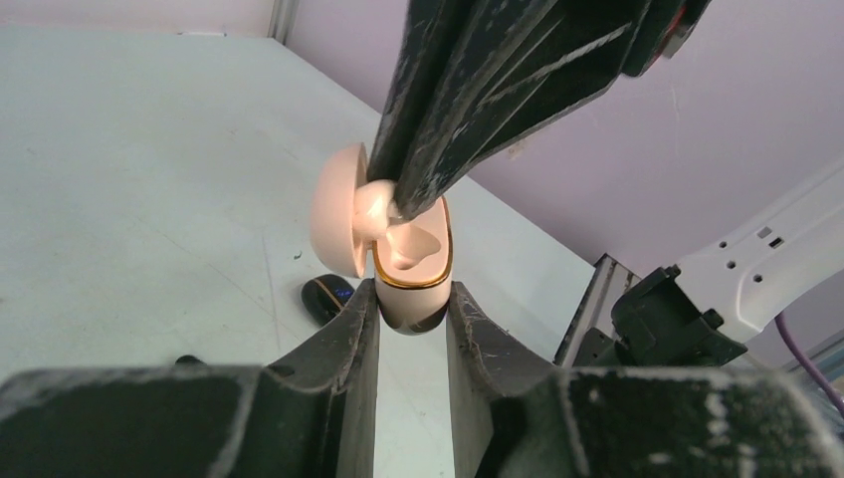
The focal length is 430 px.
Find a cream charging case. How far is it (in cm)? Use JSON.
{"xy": [355, 224], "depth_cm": 11.0}
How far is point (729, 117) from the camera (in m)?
0.539
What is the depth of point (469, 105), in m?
0.103
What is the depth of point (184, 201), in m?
0.397
